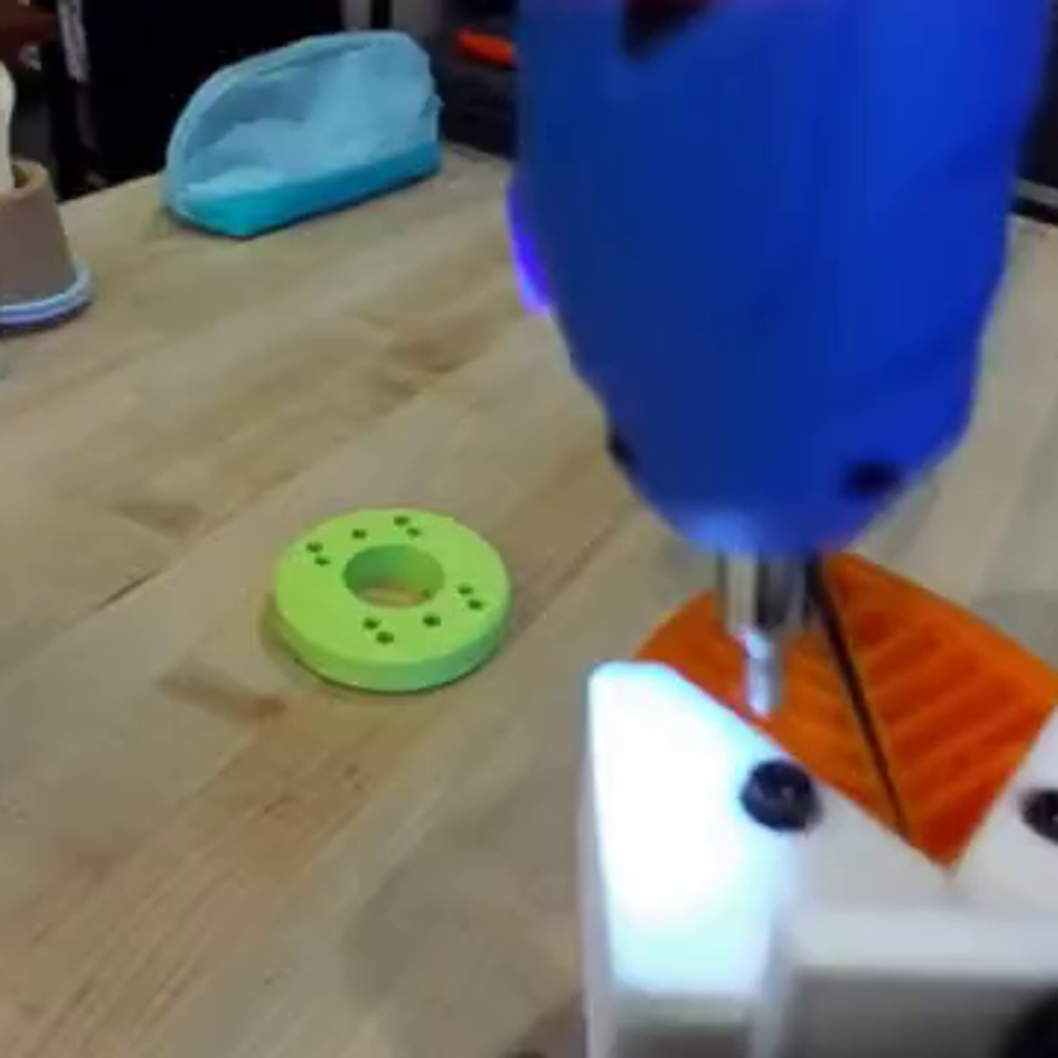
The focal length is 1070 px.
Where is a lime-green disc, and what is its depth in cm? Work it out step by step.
Pixel: (392, 592)
Edge pixels: (274, 599), (509, 599)
Size in the image = 509 - 274 = 235 px
Physical size ~ 8.6 cm
Depth = focal length * physical size / size in the image = 1070 * 8.6 / 235 = 39.2 cm
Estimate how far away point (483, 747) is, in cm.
36.9
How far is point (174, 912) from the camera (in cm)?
30.9
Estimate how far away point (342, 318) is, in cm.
60.7
